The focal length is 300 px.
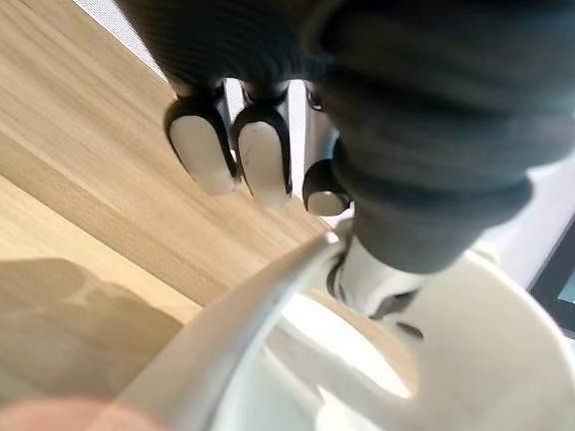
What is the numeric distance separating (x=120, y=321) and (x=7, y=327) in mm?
38

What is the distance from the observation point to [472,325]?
13.1 centimetres

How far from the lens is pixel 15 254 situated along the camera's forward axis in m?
0.11

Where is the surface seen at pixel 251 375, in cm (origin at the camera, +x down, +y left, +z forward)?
(8.2, 1.9, 15.2)

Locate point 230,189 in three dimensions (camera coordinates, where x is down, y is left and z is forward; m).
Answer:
(-0.010, 0.022, 0.113)

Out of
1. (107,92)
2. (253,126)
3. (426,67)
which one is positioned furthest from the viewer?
(107,92)

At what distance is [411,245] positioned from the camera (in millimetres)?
70

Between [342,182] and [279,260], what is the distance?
0.167 ft

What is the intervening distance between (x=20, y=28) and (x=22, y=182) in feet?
0.19

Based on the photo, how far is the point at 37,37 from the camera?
0.376 ft

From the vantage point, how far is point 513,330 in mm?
124

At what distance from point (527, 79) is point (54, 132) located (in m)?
0.15

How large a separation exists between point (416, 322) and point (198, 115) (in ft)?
0.44

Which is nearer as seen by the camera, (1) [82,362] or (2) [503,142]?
(2) [503,142]

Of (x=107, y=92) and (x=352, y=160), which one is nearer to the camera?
(x=352, y=160)

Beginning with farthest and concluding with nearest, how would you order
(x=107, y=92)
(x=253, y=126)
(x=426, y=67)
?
(x=107, y=92)
(x=253, y=126)
(x=426, y=67)

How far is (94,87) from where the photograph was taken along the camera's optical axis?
0.406ft

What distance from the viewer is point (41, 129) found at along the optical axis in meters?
0.12

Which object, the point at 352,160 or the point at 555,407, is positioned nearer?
the point at 352,160

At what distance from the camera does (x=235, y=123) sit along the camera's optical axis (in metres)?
0.09

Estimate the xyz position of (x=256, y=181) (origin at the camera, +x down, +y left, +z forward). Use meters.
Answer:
(-0.012, 0.011, 0.103)

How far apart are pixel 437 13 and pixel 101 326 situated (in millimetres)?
147

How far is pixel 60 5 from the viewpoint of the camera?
117 millimetres
